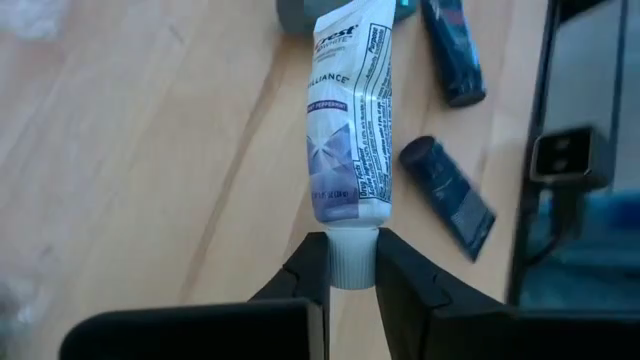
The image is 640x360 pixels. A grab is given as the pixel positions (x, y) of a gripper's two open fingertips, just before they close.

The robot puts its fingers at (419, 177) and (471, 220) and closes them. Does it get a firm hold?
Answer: No

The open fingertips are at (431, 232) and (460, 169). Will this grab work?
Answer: Yes

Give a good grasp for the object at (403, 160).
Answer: [[425, 234], [468, 166]]

